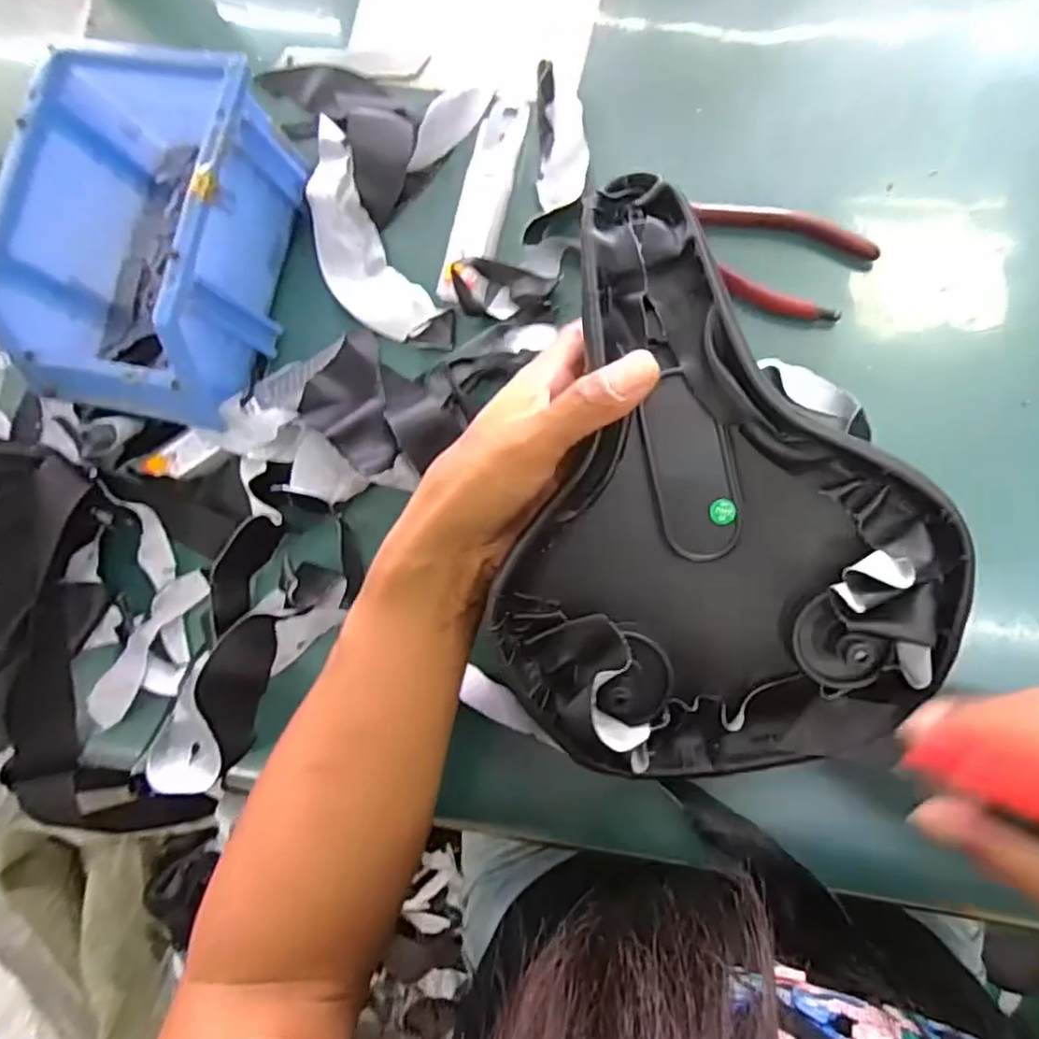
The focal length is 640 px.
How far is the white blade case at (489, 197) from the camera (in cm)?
35.7
